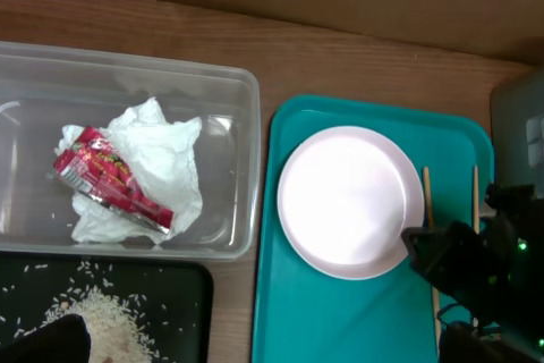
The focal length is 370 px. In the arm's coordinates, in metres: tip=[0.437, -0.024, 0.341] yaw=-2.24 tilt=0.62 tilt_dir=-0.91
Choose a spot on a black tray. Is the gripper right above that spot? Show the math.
Black tray: at (176, 283)
Where the gripper would land: (213, 275)
Error right in the picture ≈ -0.043 m
Error up in the picture ≈ -0.009 m
Picture right, in the arm's axes = (cos(yaw), sin(yaw)) = (cos(-2.24), sin(-2.24)) = (-0.620, -0.784)
Picture up, in the arm's axes = (-sin(yaw), cos(yaw)) = (0.784, -0.620)
Move = error right × picture right + error up × picture up = -0.043 × (-0.620, -0.784) + (-0.009) × (0.784, -0.620) = (0.020, 0.039) m
New position = tip + move = (0.437, -0.024) + (0.020, 0.039) = (0.457, 0.015) m
Distance to move = √(0.020² + 0.039²) = 0.044 m
Lined up (within 0.02 m)? 0.044 ≥ 0.02, so no
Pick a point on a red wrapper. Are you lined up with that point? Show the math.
Red wrapper: at (90, 166)
Where the gripper would land: (213, 275)
Error right in the picture ≈ -0.132 m
Error up in the picture ≈ 0.112 m
Picture right, in the arm's axes = (cos(yaw), sin(yaw)) = (cos(-2.24), sin(-2.24)) = (-0.620, -0.784)
Picture up, in the arm's axes = (-sin(yaw), cos(yaw)) = (0.784, -0.620)
Move = error right × picture right + error up × picture up = -0.132 × (-0.620, -0.784) + 0.112 × (0.784, -0.620) = (0.170, 0.034) m
New position = tip + move = (0.437, -0.024) + (0.170, 0.034) = (0.607, 0.010) m
Distance to move = √(0.170² + 0.034²) = 0.173 m
Lined up (within 0.02 m)? 0.173 ≥ 0.02, so no
